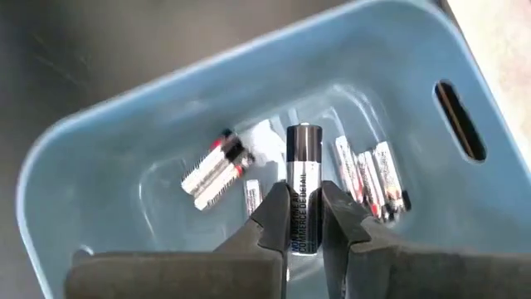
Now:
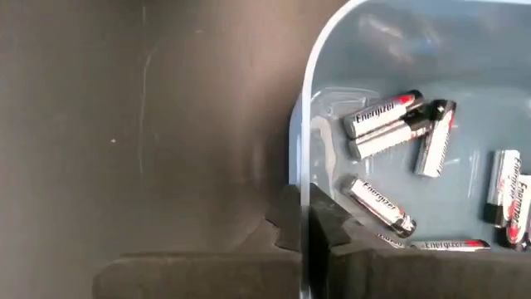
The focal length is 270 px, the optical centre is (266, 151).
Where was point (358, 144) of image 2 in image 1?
[196, 198]
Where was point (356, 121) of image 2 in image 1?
[182, 182]
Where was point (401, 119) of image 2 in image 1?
[226, 158]
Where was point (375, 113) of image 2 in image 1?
[194, 168]
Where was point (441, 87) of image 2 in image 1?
[252, 113]
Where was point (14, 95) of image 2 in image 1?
out of view
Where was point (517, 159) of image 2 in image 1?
[342, 146]
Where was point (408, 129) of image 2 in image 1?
[231, 165]
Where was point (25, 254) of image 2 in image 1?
out of view
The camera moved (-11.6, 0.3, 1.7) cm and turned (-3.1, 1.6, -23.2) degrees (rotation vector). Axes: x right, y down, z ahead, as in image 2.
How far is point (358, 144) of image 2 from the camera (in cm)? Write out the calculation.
Same point in image 1: (196, 198)
Lens distortion: small
Without the rotation = (196, 198) rotated by (3.1, -1.6, 23.2) degrees = (178, 151)
Disparity in x = 178 - 358 = -180 px
Pixels from centre = 178 - 266 = -88 px
Depth = (focal length * move right - pixels from centre * move ahead) / disparity = (270 * (-11.6) - (-88) * 1.7) / (-180) = (-3132 - (-149.6)) / (-180) = -2982.4 / (-180) = 16.6 cm
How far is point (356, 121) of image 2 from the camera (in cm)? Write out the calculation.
Same point in image 1: (182, 182)
Lens distortion: small
Without the rotation = (182, 182) rotated by (3.1, -1.6, 23.2) degrees = (171, 131)
Disparity in x = 171 - 356 = -185 px
Pixels from centre = 171 - 266 = -95 px
Depth = (focal length * move right - pixels from centre * move ahead) / disparity = (270 * (-11.6) - (-95) * 1.7) / (-185) = (-3132 - (-161.5)) / (-185) = -2970.5 / (-185) = 16.1 cm
